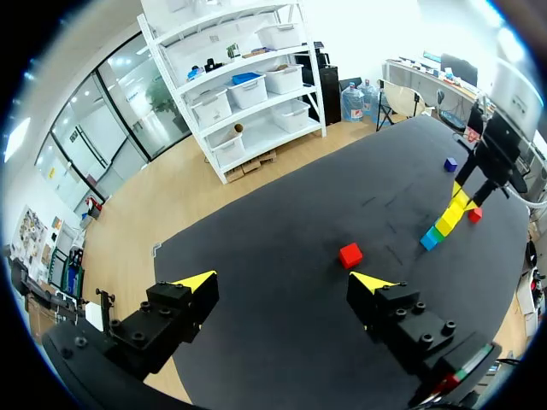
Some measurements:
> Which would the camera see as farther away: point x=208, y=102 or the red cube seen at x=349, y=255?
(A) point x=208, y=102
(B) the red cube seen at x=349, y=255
(A) point x=208, y=102
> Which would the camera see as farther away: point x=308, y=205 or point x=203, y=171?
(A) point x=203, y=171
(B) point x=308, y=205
(A) point x=203, y=171
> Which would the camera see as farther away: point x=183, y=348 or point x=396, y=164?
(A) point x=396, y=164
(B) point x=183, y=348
(A) point x=396, y=164
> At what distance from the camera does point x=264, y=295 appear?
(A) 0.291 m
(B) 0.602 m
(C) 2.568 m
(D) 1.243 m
(A) 0.291 m
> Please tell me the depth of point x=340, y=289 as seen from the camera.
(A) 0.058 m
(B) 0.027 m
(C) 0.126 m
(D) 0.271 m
(D) 0.271 m
